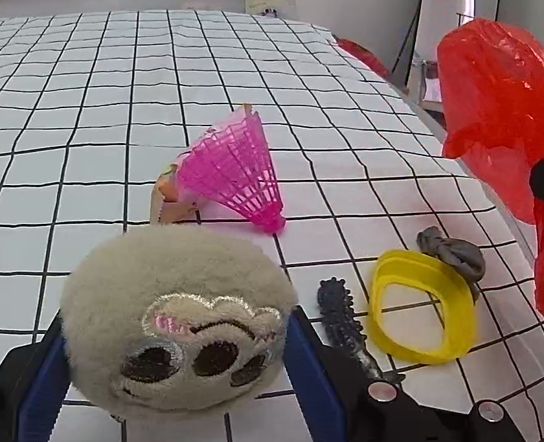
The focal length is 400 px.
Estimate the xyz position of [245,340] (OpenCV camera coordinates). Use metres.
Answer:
(-0.006, 0.031, 0.099)

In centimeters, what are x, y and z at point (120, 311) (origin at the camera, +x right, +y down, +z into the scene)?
(-3.4, 2.1, 8.3)

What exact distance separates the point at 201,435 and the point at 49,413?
10.1 cm

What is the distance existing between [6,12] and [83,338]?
150.6 centimetres

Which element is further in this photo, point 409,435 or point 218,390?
point 218,390

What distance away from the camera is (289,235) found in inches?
10.12

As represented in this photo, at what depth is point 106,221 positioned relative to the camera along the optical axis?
9.19 inches

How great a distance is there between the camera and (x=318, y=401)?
0.275 feet

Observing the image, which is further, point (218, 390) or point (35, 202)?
point (35, 202)

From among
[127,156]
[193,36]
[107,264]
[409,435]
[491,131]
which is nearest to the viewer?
[409,435]

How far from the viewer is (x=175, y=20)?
0.531 meters

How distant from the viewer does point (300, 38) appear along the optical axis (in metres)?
0.548

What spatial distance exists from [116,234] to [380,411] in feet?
0.647

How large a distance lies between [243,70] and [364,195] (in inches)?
8.61

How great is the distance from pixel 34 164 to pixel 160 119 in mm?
117

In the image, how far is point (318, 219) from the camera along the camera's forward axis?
0.273 m

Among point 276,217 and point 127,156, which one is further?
point 127,156

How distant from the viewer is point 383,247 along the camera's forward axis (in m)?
0.266

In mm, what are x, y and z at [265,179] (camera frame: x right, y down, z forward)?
(-3, -24, 234)

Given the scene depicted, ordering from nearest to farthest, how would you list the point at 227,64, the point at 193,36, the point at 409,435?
the point at 409,435 < the point at 227,64 < the point at 193,36

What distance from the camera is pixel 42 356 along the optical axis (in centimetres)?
7.6

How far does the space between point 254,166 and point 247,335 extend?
13.3 centimetres

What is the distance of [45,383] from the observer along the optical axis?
0.072 meters
